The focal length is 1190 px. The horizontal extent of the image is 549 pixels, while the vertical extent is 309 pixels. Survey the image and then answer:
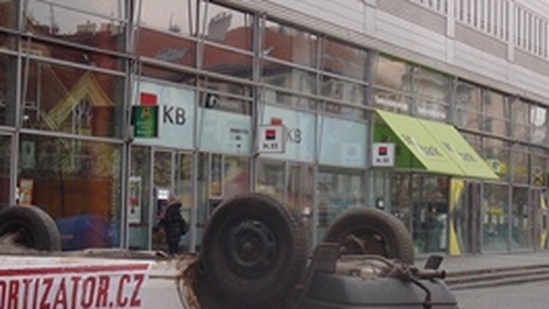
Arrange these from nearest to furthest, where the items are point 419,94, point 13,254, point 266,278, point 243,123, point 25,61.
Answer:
point 266,278 < point 13,254 < point 25,61 < point 243,123 < point 419,94

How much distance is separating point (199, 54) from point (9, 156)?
6.65 m

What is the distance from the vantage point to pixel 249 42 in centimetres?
2990

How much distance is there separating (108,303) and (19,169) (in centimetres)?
1671

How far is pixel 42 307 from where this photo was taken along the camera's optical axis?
6.73 metres

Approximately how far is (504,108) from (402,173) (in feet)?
33.2

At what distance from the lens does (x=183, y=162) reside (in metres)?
27.5

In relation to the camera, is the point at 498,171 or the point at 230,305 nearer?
the point at 230,305

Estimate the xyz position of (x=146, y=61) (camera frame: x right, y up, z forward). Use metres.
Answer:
(-2.79, 2.02, 26.07)

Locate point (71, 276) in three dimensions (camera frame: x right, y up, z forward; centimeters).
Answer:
(-114, -69, 670)

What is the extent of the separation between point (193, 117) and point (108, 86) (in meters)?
3.00

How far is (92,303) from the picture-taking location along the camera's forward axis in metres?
6.58

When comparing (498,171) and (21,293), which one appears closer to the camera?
(21,293)

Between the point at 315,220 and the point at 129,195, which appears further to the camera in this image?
the point at 315,220

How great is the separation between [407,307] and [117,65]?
64.5 feet

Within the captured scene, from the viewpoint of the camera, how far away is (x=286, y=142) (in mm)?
31386

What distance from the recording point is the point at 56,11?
2381cm

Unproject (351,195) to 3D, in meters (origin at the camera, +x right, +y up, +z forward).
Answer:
(2.24, -1.22, 34.95)

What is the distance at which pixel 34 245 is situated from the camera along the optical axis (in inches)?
324

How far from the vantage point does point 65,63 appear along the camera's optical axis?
78.7 ft

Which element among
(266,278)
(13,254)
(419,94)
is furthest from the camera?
(419,94)

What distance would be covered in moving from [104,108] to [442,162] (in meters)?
14.9

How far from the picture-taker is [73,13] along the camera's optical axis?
24.2m
